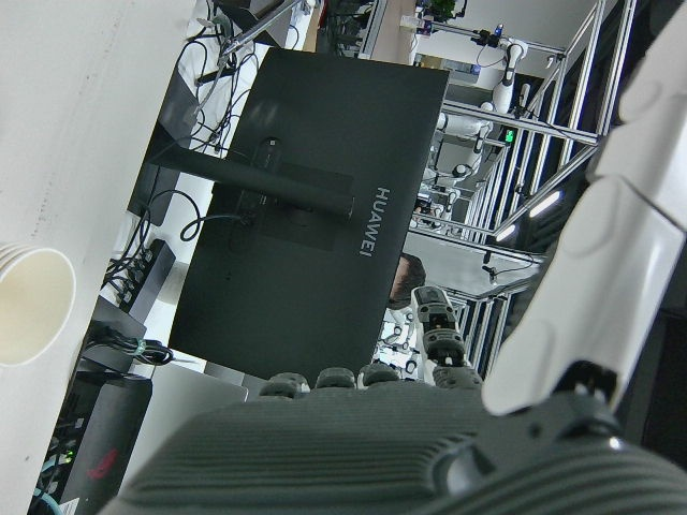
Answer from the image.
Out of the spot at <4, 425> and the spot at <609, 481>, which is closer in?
the spot at <609, 481>
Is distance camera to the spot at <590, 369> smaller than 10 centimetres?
yes
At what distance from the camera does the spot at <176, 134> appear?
75.0 centimetres
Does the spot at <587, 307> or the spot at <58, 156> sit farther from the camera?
the spot at <58, 156>
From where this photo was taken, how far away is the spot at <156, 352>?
78.9 centimetres
